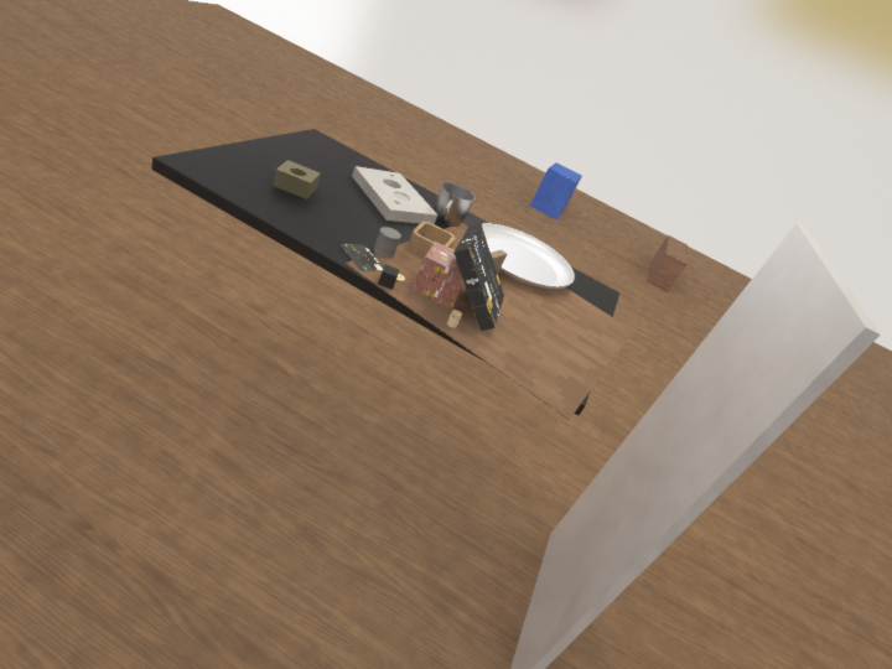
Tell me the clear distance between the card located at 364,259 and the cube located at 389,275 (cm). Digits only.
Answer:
2.1
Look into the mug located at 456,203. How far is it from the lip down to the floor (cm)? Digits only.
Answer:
7.1
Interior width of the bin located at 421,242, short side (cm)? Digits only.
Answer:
6.3
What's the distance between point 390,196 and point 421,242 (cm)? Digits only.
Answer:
20.6
